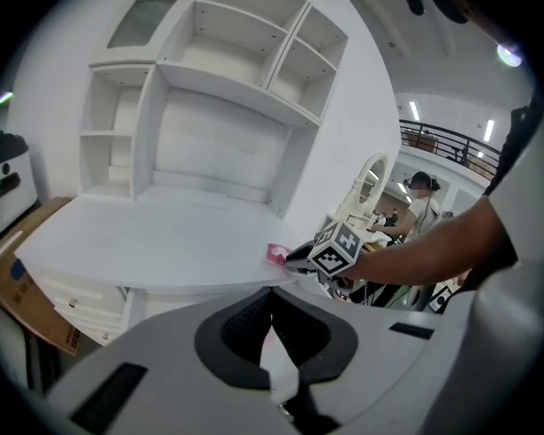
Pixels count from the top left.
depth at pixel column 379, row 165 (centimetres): 129.6
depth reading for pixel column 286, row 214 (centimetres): 73.0
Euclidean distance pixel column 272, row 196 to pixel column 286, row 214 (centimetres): 19.0
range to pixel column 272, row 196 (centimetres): 85.3
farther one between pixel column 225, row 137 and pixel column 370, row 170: pixel column 370, row 170
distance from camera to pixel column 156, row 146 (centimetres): 49.0
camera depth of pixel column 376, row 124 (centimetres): 97.8
